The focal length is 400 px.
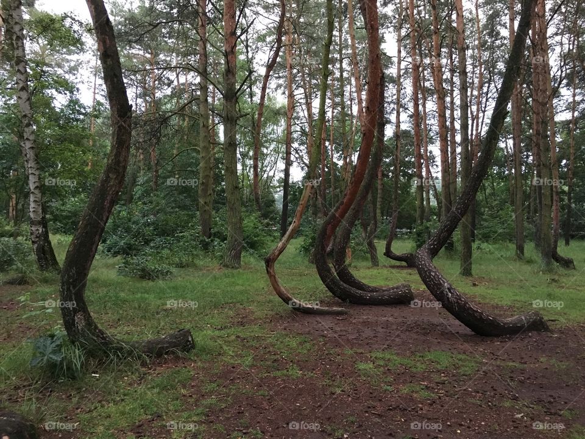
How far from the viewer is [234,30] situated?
11164 mm

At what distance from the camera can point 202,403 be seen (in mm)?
3559

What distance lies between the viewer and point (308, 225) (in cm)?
2278

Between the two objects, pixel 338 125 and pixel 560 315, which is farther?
pixel 338 125

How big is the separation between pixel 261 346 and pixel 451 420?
2446 millimetres

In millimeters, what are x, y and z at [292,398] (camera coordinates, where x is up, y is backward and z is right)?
(-1662, -3742, 3)

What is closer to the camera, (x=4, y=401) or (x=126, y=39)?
(x=4, y=401)

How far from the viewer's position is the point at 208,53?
2172 centimetres

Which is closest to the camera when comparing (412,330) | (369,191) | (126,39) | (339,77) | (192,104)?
(412,330)

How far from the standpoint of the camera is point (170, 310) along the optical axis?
6645 mm

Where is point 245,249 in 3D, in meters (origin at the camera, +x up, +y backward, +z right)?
(-1.08, -14.43, -1.67)

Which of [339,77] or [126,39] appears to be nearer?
[126,39]

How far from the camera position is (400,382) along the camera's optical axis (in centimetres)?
414

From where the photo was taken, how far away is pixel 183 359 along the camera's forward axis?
4551 mm

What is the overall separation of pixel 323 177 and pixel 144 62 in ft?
47.7

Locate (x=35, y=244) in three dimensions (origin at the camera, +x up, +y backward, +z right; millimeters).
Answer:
(-536, -8742, -5590)

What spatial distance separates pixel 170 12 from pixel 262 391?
39.1 ft

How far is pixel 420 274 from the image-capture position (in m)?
6.29

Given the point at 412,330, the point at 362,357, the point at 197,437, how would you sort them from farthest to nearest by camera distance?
the point at 412,330
the point at 362,357
the point at 197,437

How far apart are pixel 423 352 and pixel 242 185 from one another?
100 feet

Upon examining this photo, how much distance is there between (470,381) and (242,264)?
8.53 metres

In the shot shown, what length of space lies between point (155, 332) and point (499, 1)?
18594 mm

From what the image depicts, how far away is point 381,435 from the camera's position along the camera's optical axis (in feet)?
10.4
